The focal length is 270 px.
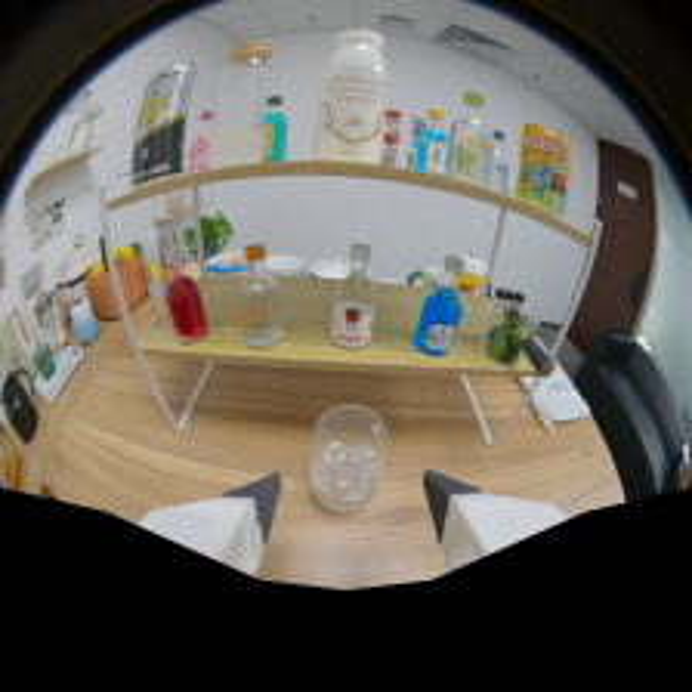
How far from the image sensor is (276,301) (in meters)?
0.238

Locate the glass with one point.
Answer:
(347, 455)

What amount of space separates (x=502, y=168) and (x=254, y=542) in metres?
0.392

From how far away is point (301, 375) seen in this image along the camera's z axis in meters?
0.458

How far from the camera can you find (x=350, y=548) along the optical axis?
236 mm

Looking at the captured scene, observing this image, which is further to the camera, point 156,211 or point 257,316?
point 156,211

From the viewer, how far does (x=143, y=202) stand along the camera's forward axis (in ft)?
2.889

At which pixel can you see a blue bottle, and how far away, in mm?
[440, 319], 240 mm

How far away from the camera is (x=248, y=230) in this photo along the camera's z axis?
185.0cm

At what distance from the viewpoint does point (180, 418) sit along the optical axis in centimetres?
35.3

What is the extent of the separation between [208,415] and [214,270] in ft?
1.209

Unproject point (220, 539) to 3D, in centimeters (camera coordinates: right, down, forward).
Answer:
(-4.0, 6.1, 6.3)

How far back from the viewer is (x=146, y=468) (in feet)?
0.889

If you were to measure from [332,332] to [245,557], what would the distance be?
21.4 centimetres

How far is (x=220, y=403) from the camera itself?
0.391 metres

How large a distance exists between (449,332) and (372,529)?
234 mm

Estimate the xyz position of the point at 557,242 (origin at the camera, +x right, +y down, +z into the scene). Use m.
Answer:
(2.004, -1.001, 1.797)

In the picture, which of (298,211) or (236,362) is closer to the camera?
(236,362)

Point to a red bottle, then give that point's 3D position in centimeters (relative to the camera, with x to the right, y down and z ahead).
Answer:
[186, 304], at (-15.3, -4.2, 22.5)

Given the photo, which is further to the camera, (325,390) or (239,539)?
(325,390)
